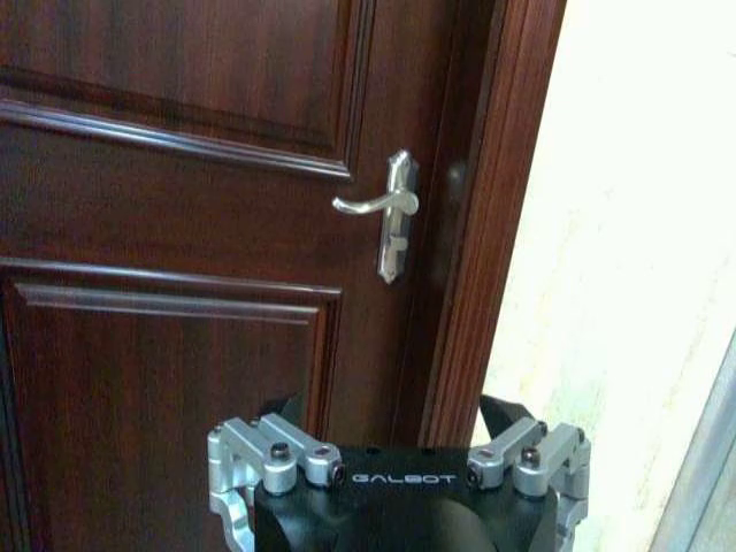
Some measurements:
Q1. What's the range from the camera to the surface at 585,270? (Unit: centimeters) Number only.
A1. 56.6

Q2. What's the range from the camera to the door at 173,229? (Unit: centimeters) Number only.
A2. 51.0

Q3. What's the range from the camera to the surface at 623,503? (Unit: centimeters) Number only.
A3. 73.5

Q4. What's the range from the camera to the surface at 422,398? (Unit: centimeters) Number only.
A4. 57.5

Q5. What's the range from the camera to the surface at 63,171? (Unit: centimeters) Number only.
A5. 46.2

Q6. What's the range from the camera to the surface at 426,391? (Unit: centimeters) Number only.
A6. 56.4

Q7. Checking: how far is the surface at 487,531 from my camera right now? (Unit: centimeters) Number only.
A7. 11.6

Q8. If I drew a straight line from the surface at 426,391 to the door at 173,229, how long would it be? (Unit: centimeters) Number only.
A8. 39.8

